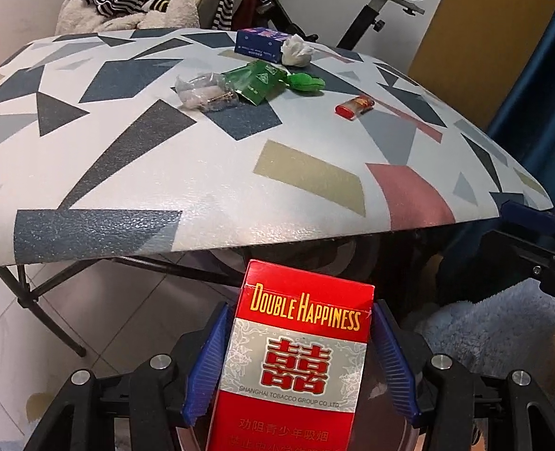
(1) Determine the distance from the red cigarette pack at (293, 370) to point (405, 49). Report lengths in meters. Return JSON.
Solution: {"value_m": 1.432}
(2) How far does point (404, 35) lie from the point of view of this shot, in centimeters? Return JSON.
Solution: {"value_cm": 103.2}
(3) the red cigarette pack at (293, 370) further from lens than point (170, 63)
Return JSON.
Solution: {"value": false}
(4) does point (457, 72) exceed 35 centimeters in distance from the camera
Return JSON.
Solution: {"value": true}
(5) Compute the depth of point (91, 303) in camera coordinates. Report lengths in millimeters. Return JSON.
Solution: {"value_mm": 566}
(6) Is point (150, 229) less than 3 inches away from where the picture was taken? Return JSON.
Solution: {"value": false}
